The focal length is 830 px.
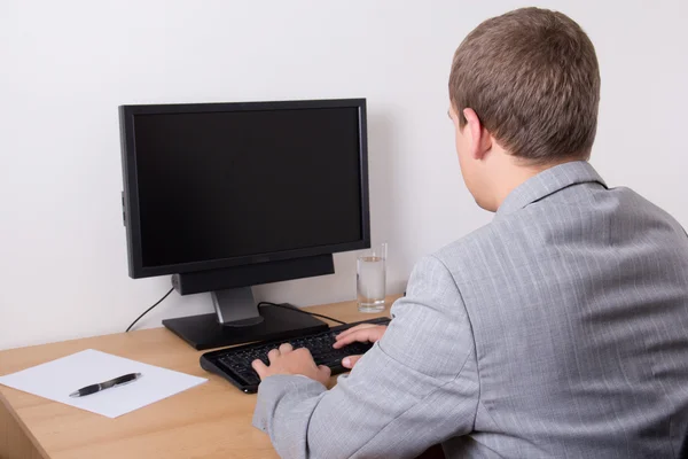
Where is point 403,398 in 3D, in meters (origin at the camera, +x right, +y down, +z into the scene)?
(0.07, 0.21, 1.05)

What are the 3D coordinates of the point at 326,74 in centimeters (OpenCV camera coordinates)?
(-4, -38, 203)

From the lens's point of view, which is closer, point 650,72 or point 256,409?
point 256,409

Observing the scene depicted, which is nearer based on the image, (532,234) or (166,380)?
(532,234)

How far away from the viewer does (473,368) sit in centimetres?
102

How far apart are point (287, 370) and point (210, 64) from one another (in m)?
0.76

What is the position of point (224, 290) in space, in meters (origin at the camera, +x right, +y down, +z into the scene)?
(-0.27, 0.14, 1.87)

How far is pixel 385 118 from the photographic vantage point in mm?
2129

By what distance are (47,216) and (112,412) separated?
0.53 meters

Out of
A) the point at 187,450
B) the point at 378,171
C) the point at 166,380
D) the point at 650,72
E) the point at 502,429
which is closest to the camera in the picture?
the point at 502,429

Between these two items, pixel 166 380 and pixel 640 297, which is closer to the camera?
pixel 640 297

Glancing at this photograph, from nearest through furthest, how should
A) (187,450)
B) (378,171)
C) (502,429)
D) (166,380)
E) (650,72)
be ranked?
(502,429) < (187,450) < (166,380) < (378,171) < (650,72)

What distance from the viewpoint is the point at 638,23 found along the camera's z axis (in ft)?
8.13

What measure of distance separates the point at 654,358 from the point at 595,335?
0.38 ft

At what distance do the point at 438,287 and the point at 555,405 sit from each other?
21cm

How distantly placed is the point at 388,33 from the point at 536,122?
3.39 feet

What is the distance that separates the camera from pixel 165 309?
6.22ft

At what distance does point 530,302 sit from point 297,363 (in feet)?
1.91

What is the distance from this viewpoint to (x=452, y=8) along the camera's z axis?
7.22 ft

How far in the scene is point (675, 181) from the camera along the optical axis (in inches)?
103

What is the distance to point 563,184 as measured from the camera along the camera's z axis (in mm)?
1122

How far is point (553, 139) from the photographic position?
1.15 m

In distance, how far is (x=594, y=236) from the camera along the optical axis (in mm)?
1079
